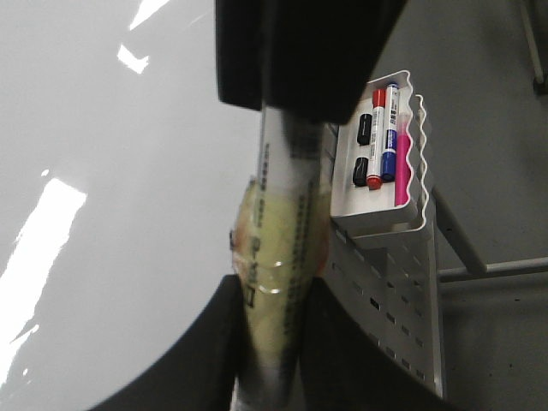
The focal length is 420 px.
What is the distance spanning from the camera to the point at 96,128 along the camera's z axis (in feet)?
0.955

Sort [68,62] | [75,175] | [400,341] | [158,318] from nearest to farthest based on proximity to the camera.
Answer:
1. [158,318]
2. [75,175]
3. [68,62]
4. [400,341]

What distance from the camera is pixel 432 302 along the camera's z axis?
2.198 feet

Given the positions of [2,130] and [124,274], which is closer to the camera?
[124,274]

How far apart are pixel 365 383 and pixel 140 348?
181 mm

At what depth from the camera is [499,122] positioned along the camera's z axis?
1385 millimetres

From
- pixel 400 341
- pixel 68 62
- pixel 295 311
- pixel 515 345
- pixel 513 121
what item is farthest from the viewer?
pixel 513 121

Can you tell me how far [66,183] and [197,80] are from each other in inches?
5.11

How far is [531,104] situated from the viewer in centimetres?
136.5

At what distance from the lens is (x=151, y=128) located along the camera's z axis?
0.301m

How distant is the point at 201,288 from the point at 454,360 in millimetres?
1021

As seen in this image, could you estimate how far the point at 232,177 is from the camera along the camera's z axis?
11.42 inches

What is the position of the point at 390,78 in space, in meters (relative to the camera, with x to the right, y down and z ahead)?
(0.145, -0.138, 0.533)

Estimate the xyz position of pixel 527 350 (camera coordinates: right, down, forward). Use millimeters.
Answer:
(584, 375, 986)

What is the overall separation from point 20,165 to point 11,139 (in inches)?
0.87

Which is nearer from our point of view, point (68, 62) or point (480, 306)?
point (68, 62)

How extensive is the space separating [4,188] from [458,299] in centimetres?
113.8

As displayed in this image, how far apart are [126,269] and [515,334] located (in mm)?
1063

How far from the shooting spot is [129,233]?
0.254 meters

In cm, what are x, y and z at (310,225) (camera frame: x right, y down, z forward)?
(0.9, 0.9, 10.3)

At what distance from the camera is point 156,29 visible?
0.361m

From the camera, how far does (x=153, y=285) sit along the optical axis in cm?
24.0
